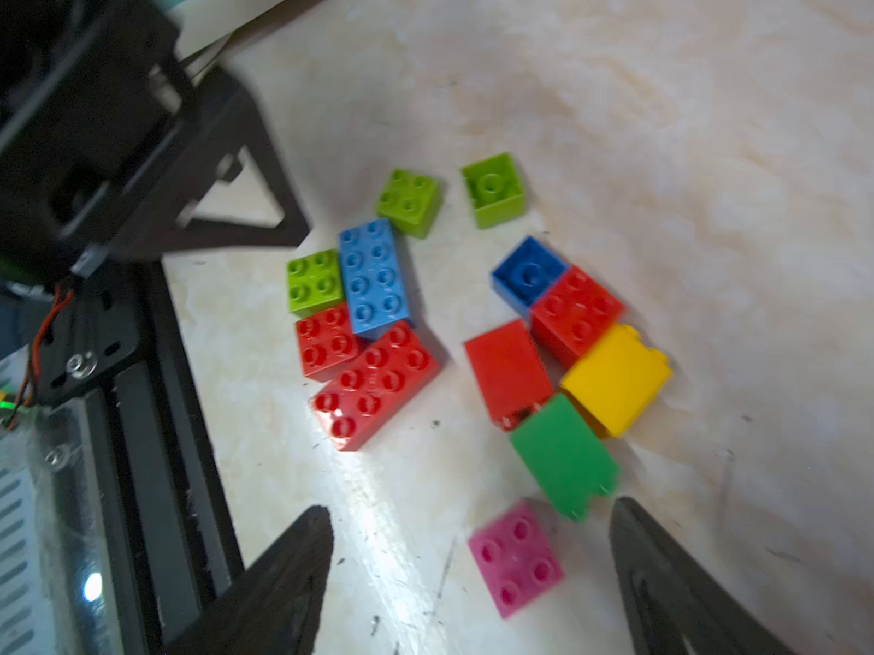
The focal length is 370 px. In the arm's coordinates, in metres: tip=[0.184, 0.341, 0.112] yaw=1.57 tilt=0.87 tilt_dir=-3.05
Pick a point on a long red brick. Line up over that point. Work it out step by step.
Long red brick: pixel (374, 383)
Where the gripper would land: (495, 504)
Error right in the image ≈ -0.061 m
Error up in the image ≈ 0.054 m
Image right, in the arm's axes = (cos(yaw), sin(yaw)) = (cos(1.57), sin(1.57)) = (0.001, 1.000)
Image up, in the arm's axes = (-sin(yaw), cos(yaw)) = (-1.000, 0.001)
Move = error right × image right + error up × image up = -0.061 × (0.001, 1.000) + 0.054 × (-1.000, 0.001) = (-0.054, -0.061) m
Goal = tip + move = (0.184, 0.341) + (-0.054, -0.061) = (0.130, 0.280) m
Distance to move = √((-0.054)² + (-0.061)²) = 0.081 m
Lined up before moving (within 0.02 m)? 0.081 ≥ 0.02, so no
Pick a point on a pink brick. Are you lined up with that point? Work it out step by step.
Pink brick: pixel (515, 558)
Where the gripper would land: (495, 504)
Error right in the image ≈ 0.009 m
Error up in the image ≈ -0.018 m
Image right, in the arm's axes = (cos(yaw), sin(yaw)) = (cos(1.57), sin(1.57)) = (0.001, 1.000)
Image up, in the arm's axes = (-sin(yaw), cos(yaw)) = (-1.000, 0.001)
Move = error right × image right + error up × image up = 0.009 × (0.001, 1.000) + (-0.018) × (-1.000, 0.001) = (0.018, 0.009) m
Goal = tip + move = (0.184, 0.341) + (0.018, 0.009) = (0.202, 0.350) m
Distance to move = √(0.018² + 0.009²) = 0.02012 m
Lined up (within 0.02 m)? 0.02012 ≥ 0.02, so no
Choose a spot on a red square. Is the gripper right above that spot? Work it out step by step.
Red square: pixel (326, 341)
Where the gripper would land: (495, 504)
Error right in the image ≈ -0.091 m
Error up in the image ≈ 0.077 m
Image right, in the arm's axes = (cos(yaw), sin(yaw)) = (cos(1.57), sin(1.57)) = (0.001, 1.000)
Image up, in the arm's axes = (-sin(yaw), cos(yaw)) = (-1.000, 0.001)
Move = error right × image right + error up × image up = -0.091 × (0.001, 1.000) + 0.077 × (-1.000, 0.001) = (-0.077, -0.091) m
Goal = tip + move = (0.184, 0.341) + (-0.077, -0.091) = (0.107, 0.250) m
Distance to move = √((-0.077)² + (-0.091)²) = 0.119 m
Lined up (within 0.02 m)? 0.119 ≥ 0.02, so no
